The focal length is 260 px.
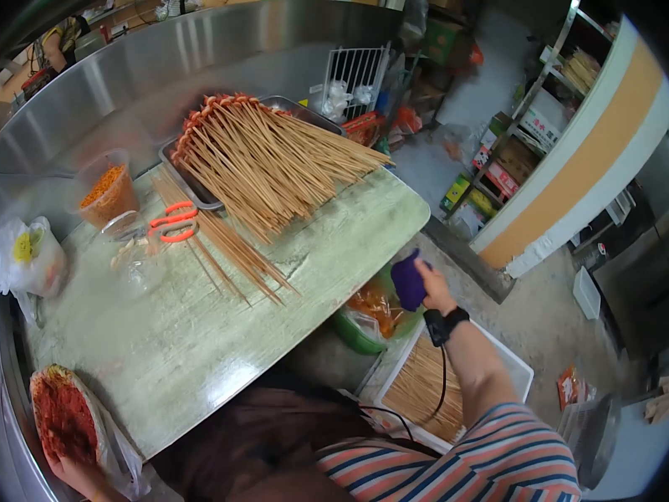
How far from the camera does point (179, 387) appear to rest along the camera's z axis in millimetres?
300

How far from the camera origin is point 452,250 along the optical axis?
1.231m

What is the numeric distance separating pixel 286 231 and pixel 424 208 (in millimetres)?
309

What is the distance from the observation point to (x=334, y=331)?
33.95 inches

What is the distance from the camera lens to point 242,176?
423 mm

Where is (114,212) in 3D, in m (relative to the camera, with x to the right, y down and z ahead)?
(-0.418, -0.083, 0.356)

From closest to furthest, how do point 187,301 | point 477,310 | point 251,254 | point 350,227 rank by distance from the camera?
point 187,301
point 251,254
point 350,227
point 477,310

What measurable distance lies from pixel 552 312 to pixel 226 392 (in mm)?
1788

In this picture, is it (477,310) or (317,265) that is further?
(477,310)

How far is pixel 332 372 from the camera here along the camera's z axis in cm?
86.3

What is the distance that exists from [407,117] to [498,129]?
0.746m

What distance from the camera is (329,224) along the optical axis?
488 mm

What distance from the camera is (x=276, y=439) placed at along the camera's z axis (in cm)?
30.5

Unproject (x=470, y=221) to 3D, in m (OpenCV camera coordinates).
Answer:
(0.907, -0.202, 1.538)

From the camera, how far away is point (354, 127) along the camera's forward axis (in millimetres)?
943

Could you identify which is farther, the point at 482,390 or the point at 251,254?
the point at 251,254

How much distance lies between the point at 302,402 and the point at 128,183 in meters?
0.534

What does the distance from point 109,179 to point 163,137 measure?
0.229m

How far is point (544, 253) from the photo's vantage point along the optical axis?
92.5cm

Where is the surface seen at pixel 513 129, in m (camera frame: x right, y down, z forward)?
(0.871, -0.597, 0.922)

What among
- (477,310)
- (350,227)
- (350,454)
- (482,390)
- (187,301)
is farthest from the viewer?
(477,310)

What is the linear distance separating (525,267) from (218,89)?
149.6cm
